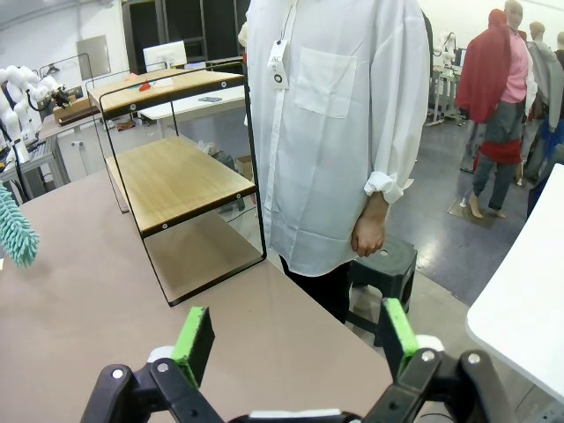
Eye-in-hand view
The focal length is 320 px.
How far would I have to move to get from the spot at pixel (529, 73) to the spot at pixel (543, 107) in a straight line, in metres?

about 1.00 m

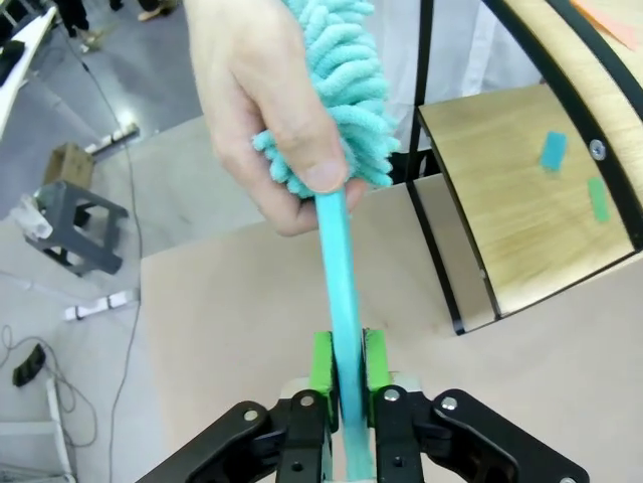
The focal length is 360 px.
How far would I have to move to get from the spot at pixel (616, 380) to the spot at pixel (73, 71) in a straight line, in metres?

about 3.41 m

